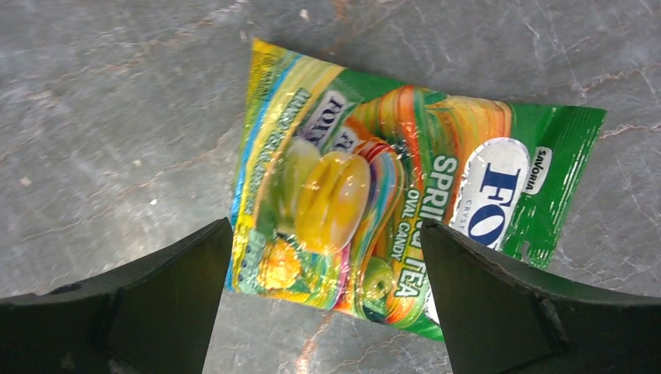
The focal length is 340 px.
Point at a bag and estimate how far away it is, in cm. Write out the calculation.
Position in the image: (375, 153)
Edge pixels: (237, 167), (558, 232)
Size in the image = √((558 - 237)² + (232 - 167)²) = 328 px
Real size ≈ 16.1 cm
Depth = focal length × real size / size in the image = 340 × 16.1 / 328 = 16.7 cm
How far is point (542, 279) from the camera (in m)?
0.081
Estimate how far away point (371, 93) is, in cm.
15.2
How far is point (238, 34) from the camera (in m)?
0.172
